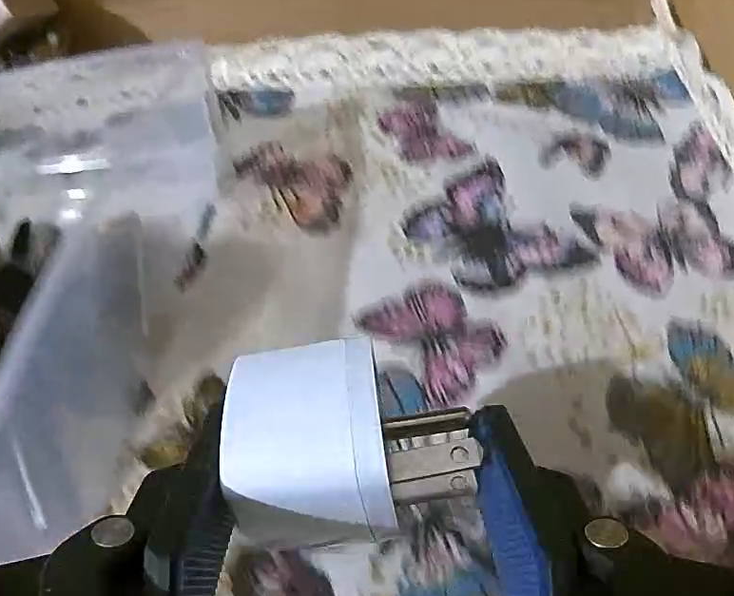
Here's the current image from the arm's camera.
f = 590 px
Less than 8 centimetres between the lens and point x=27, y=405? Write 1 for yes and 0 for no. Answer: 0
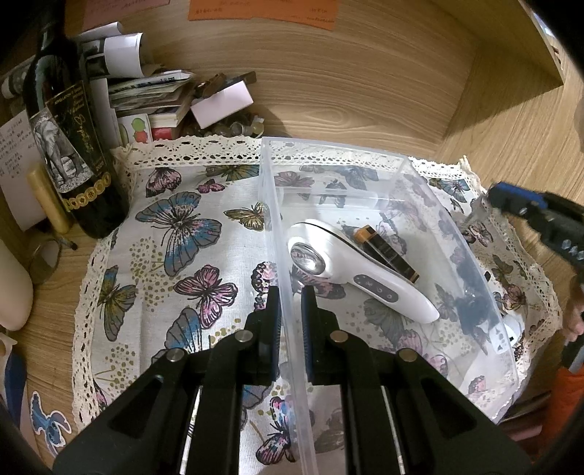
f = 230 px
Less than 6.9 centimetres between the lens and point x=127, y=114? Write 1 for yes and 0 for no. Answer: 0
